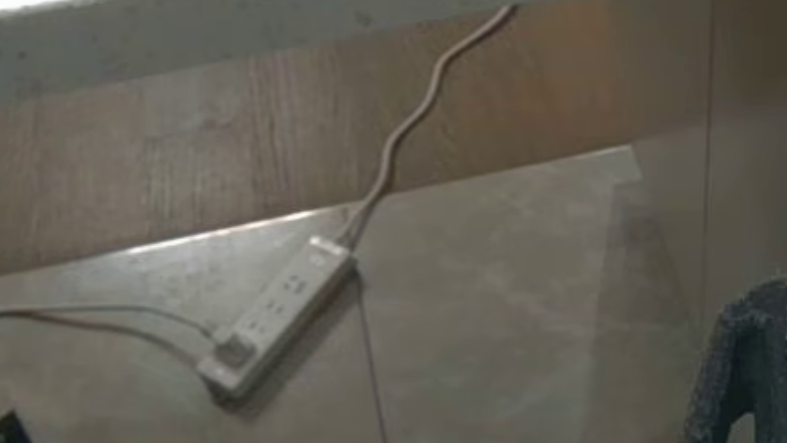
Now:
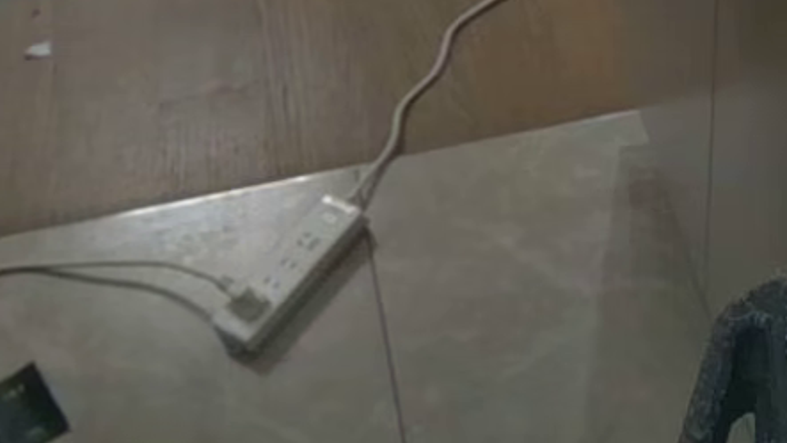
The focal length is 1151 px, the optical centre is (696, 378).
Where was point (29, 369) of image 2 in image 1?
[9, 417]
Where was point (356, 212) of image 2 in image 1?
[344, 253]
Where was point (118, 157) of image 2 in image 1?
[101, 196]
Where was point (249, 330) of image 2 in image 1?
[235, 376]
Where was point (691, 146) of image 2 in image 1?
[686, 192]
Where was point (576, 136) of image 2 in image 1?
[569, 172]
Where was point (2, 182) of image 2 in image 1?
out of view
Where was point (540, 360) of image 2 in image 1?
[533, 406]
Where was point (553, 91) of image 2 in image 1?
[545, 125]
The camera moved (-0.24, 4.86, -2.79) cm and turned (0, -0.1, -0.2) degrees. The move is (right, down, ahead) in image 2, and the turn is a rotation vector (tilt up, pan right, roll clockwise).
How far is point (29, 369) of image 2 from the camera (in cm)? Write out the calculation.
In image 1: (9, 417)
Lens distortion: small
Corrected for the turn = (9, 417) rotated by (0, 0.1, 0.2) degrees = (12, 415)
Disparity in y = 415 - 369 = 46 px
Pixels from centre = 415 - 378 = 37 px
Depth = (focal length * move down - pixels from centre * move ahead) / disparity = (1151 * 4.86 - 37 * (-2.79)) / 46 = (5593.86 - (-103.23)) / 46 = 5697.09 / 46 = 123.8 cm
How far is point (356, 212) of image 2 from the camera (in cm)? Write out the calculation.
In image 1: (344, 253)
Lens distortion: small
Corrected for the turn = (344, 253) rotated by (0, 0.1, 0.2) degrees = (347, 252)
Disparity in y = 252 - 212 = 40 px
Pixels from centre = 252 - 378 = -126 px
Depth = (focal length * move down - pixels from centre * move ahead) / disparity = (1151 * 4.86 - (-126) * (-2.79)) / 40 = (5593.86 - 351.54) / 40 = 5242.32 / 40 = 131.1 cm
